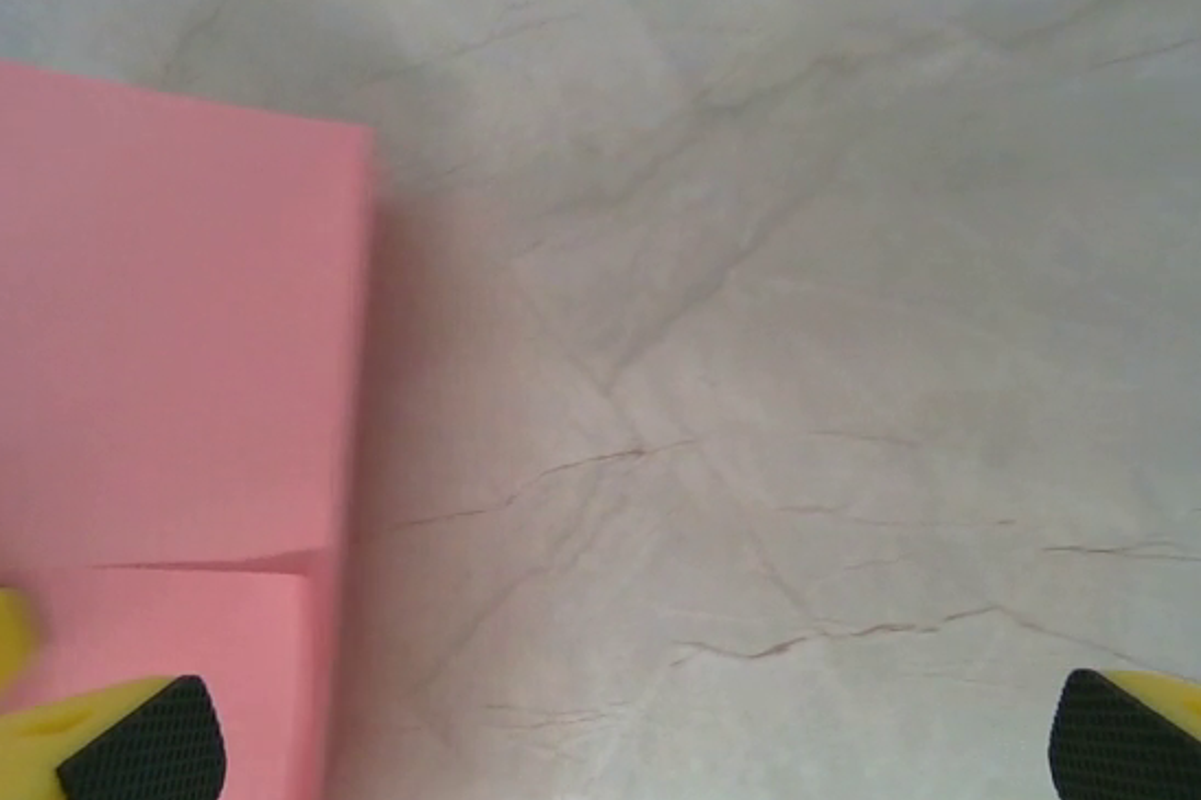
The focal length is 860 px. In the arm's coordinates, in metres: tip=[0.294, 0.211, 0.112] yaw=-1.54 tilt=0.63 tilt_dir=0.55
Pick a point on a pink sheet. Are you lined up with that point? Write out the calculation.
Pink sheet: pixel (145, 257)
Going straight down, the gripper lands at: (794, 587)
Error right in the picture ≈ -0.125 m
Error up in the picture ≈ 0.073 m
Picture right, in the arm's axes = (cos(yaw), sin(yaw)) = (cos(-1.54), sin(-1.54)) = (0.031, -1.000)
Picture up, in the arm's axes = (-sin(yaw), cos(yaw)) = (1.000, 0.031)
Move = error right · picture right + error up · picture up = -0.125 · (0.031, -1.000) + 0.073 · (1.000, 0.031) = (0.069, 0.127) m
Goal = tip + move = (0.294, 0.211) + (0.069, 0.127) = (0.363, 0.338) m
Distance to move = √(0.069² + 0.127²) = 0.145 m
Lined up (within 0.02 m)? 0.145 ≥ 0.02, so no
